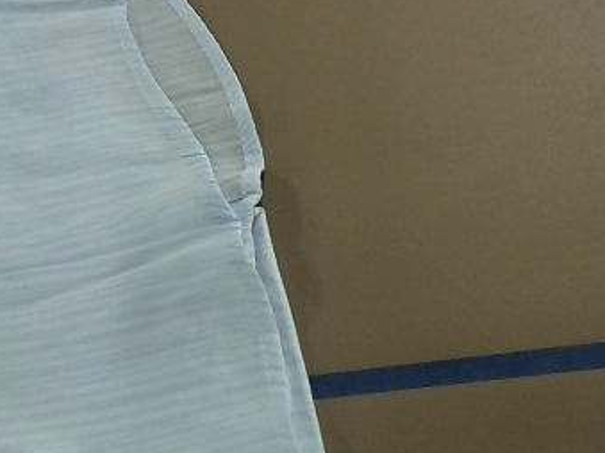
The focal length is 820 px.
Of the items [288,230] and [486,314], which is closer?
[486,314]

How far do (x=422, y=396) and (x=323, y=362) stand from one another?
0.042 meters

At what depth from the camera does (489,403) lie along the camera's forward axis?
1.019 feet

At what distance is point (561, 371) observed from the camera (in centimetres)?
30.7

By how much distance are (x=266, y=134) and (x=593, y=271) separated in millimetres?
156

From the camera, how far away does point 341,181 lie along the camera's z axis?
1.176 feet

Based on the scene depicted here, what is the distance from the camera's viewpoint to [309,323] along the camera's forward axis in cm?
34.2

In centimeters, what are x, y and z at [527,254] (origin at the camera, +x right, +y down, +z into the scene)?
(9.0, 1.1, 32.5)

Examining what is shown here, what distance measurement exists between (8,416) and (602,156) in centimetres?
27.2

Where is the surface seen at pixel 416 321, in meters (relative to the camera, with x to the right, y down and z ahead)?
(0.046, 0.038, 0.329)

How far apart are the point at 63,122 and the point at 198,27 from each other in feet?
0.259

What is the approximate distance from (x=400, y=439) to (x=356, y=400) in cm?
2.3

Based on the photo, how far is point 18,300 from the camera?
384 millimetres

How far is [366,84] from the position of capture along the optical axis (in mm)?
370

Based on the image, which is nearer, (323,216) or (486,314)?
(486,314)

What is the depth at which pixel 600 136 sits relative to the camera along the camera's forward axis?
332 mm

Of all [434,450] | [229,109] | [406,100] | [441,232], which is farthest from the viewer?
[229,109]

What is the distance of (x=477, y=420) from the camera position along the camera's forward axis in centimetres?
31.0

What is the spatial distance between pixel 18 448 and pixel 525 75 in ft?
0.870

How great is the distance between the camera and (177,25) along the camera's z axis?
40.9cm

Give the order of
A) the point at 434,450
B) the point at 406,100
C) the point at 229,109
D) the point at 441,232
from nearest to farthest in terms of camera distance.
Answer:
the point at 434,450, the point at 441,232, the point at 406,100, the point at 229,109

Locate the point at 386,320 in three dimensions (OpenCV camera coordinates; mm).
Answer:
(34, 38, 333)

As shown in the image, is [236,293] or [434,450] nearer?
[434,450]
